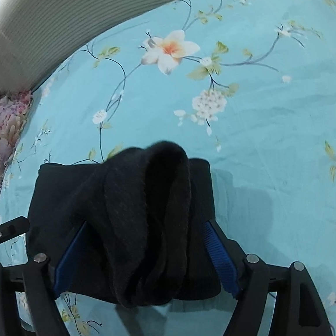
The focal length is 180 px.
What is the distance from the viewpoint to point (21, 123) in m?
0.44

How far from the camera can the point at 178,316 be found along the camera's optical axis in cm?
12.8

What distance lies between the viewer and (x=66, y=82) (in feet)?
1.16

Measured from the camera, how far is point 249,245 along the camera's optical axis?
5.19 inches

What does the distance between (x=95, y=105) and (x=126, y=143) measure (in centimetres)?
12.9

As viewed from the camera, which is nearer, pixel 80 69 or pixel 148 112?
pixel 148 112

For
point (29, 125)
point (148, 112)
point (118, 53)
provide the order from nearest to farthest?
point (148, 112), point (118, 53), point (29, 125)

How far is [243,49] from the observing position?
0.20m

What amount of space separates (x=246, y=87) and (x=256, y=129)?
62 millimetres

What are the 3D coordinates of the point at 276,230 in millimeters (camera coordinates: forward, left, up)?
(125, -94, -51)

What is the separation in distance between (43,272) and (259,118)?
0.697 feet

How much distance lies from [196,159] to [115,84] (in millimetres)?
227

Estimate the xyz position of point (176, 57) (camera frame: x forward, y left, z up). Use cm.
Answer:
(26.0, -1.9, 18.6)

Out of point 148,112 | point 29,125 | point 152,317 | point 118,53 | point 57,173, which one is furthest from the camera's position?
point 29,125

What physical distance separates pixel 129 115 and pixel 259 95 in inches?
7.14

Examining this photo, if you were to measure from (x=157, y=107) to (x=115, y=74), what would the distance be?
0.14 m

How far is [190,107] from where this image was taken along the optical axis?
215 mm

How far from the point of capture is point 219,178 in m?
0.17

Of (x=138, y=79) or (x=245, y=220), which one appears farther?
(x=138, y=79)

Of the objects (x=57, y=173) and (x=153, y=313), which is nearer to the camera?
(x=153, y=313)

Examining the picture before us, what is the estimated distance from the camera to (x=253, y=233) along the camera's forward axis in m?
0.13

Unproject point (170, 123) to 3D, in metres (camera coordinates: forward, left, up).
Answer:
(0.219, -0.004, 0.056)

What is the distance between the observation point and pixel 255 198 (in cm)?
14.6
